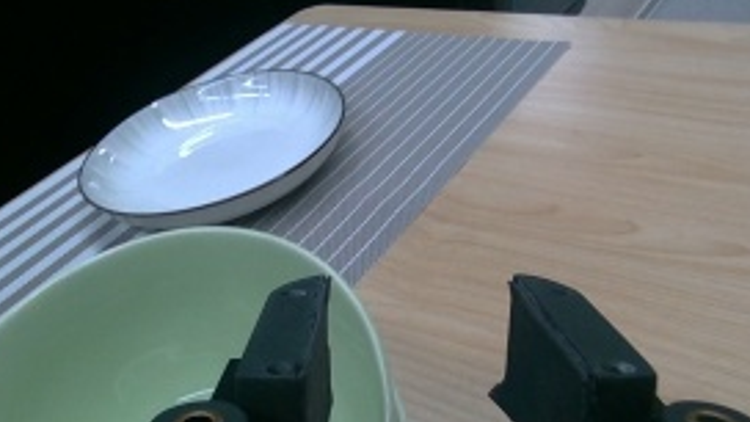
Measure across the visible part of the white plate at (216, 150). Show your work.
Actual size ≈ 17.4 cm
Opposite edges: (90, 200), (344, 99)
Size in pixels = √((344 - 90)² + (200 - 99)²) = 273 px
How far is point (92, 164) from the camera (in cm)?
40.4
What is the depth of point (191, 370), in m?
0.18
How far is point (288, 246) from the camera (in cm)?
14.7
